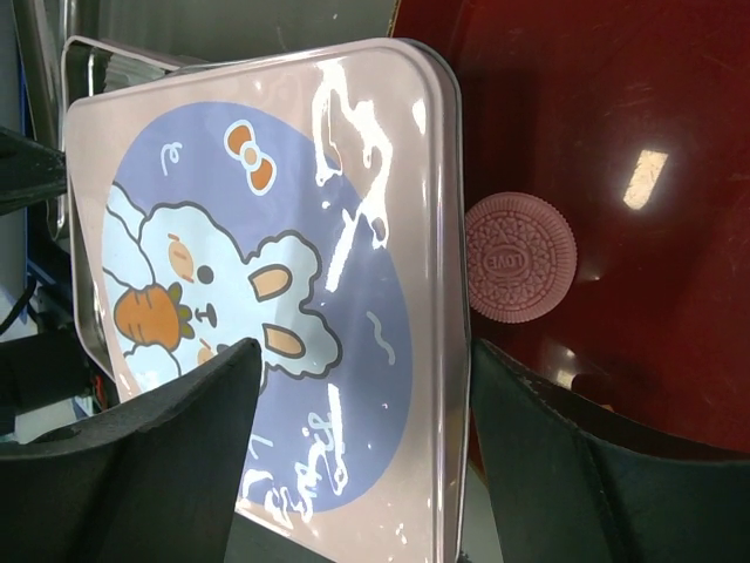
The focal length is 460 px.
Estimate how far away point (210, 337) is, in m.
0.180
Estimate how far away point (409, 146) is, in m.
0.118
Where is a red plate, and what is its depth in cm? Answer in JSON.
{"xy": [609, 141], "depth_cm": 13.8}
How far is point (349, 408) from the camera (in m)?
0.150
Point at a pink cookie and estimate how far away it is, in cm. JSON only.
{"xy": [520, 257], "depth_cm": 15.6}
